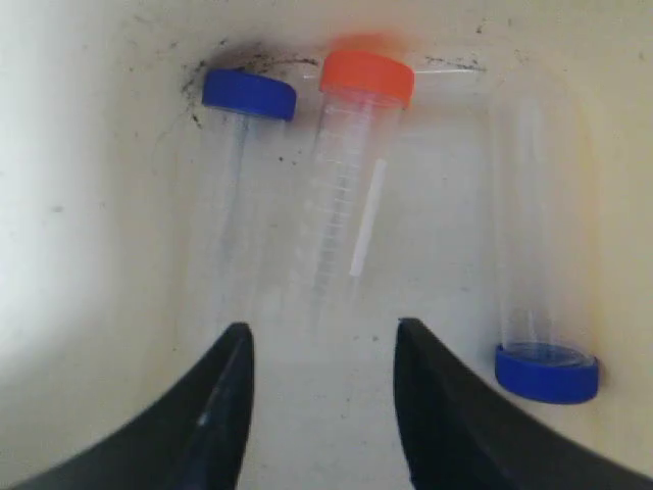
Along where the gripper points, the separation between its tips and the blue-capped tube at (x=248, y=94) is 0.09 m.
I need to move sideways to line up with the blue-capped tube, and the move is 0.03 m to the left.
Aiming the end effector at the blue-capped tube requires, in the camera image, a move up.
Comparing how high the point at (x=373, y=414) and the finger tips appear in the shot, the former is lower.
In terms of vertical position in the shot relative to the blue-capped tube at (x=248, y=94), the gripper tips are further down.
